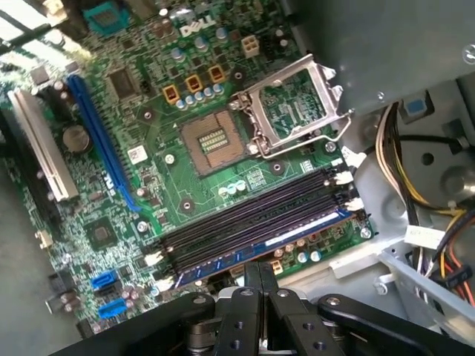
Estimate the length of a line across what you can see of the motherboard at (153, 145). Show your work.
True size ≈ 25.1 cm
Edges: (16, 185), (340, 91)
Size in the image = √((340 - 16)² + (185 - 91)²) = 337 px
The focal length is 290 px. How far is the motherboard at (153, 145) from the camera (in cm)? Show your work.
Distance from the camera = focal length · true size / size in the image = 290 · 25.1 / 337 = 21.6 cm
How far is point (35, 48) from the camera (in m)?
0.220
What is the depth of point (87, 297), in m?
0.232
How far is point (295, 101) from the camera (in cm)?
22.0
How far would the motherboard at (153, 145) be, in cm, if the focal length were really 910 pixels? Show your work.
Distance from the camera = focal length · true size / size in the image = 910 · 25.1 / 337 = 67.8 cm
